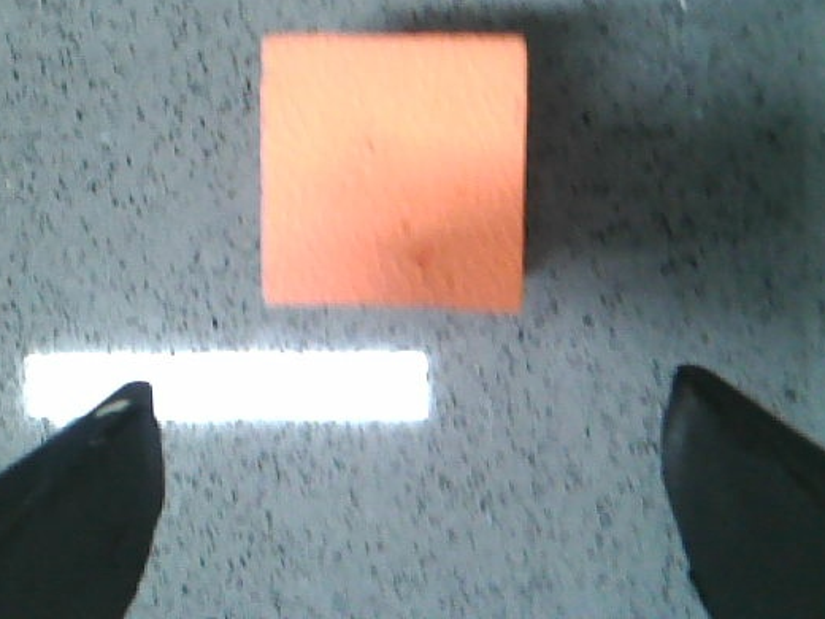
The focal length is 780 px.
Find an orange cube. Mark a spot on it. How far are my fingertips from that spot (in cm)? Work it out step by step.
Where the fingertips would meet: at (430, 434), depth ~ 11.7 cm
Orange cube: at (392, 134), depth ~ 17.6 cm
Forward = object depth - fingertip depth = 17.6 - 11.7 = 5.9 cm
Right of the fingertips ~ -0.7 cm
Down from the fingertips ~ -5.1 cm
Distance = sqrt(forward**2 + right**2 + down**2) = sqrt(5.9**2 + (-0.7)**2 + (-5.1)**2) = 7.8 cm
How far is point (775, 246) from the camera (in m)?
0.226
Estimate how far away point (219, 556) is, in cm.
24.6
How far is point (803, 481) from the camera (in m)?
0.081
